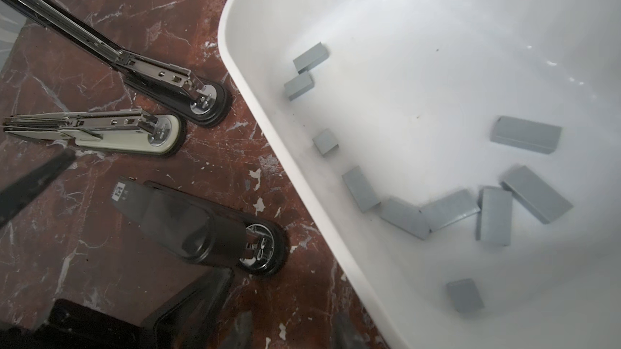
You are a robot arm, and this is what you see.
Q1. Not the length, the width: how wide is the grey staple strip located at x=547, y=204?
A1. 1.5 cm

Q2. From this vantage point, how far off is the white tub located at x=455, y=46?
A2. 16.1 cm

Q3. So how far away from us is the grey staple strip located at x=547, y=204 in this picture?
A3. 12.2 cm

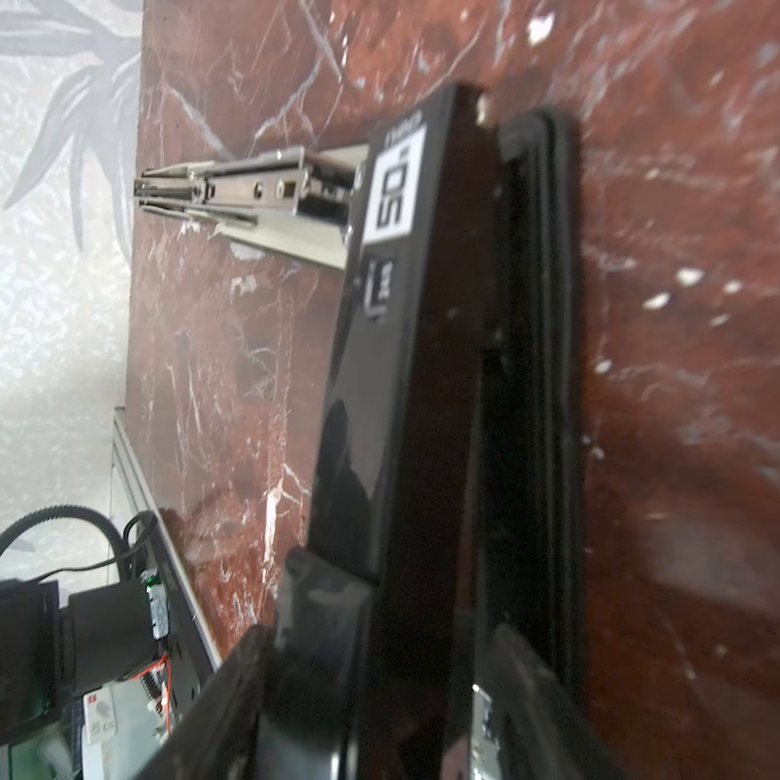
Q4. From this vantage point, how far off is the white label located at x=398, y=166?
A4. 8.2 cm

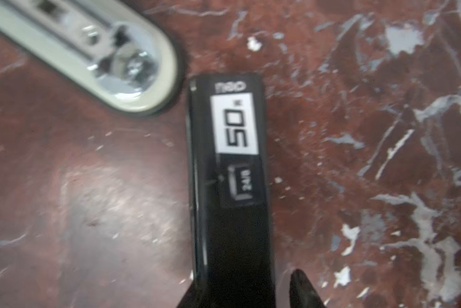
Q5. From this vantage point, how far off is the white label located at x=233, y=107?
A5. 8.6 cm

